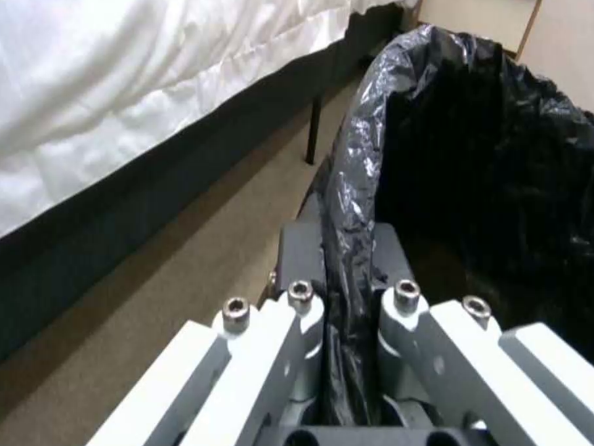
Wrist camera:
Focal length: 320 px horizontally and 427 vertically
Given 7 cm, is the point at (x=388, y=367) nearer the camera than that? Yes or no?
No.
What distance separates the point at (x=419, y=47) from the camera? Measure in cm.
14.3 cm.
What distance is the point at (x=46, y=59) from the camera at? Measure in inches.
7.1 in.
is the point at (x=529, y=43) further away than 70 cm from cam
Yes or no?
Yes.
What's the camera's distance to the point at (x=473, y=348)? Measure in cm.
6.6 cm.
